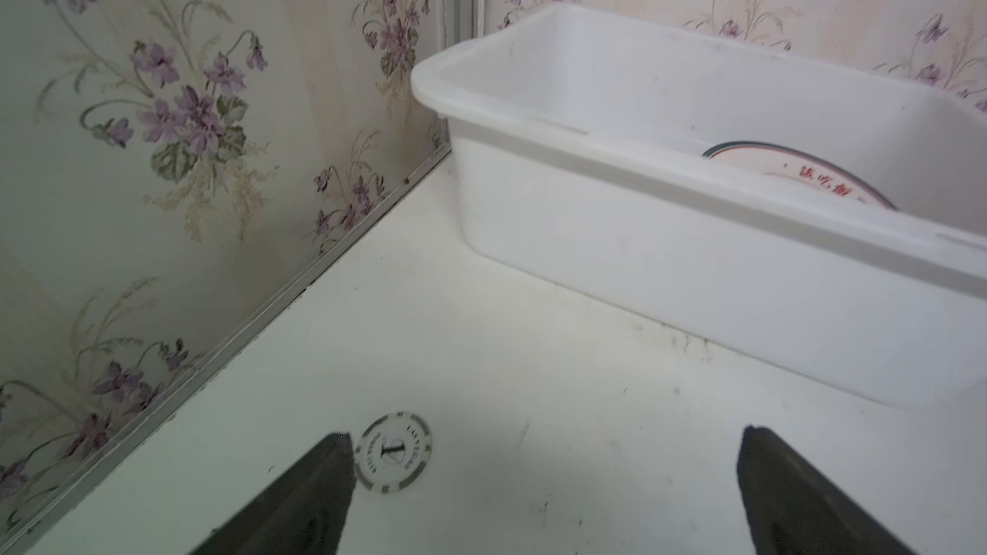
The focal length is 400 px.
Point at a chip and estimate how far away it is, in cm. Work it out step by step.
Location: (392, 452)
Endpoints: (366, 431), (420, 473)
Size in pixels = √((420 − 366)² + (473 − 431)²) = 68 px
Physical size ≈ 4.0 cm
Depth = focal length × physical size / size in pixels = 400 × 4.0 / 68 = 23.5 cm
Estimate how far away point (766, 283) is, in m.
0.235
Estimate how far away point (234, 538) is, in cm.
6.3
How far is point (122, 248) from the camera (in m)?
0.232
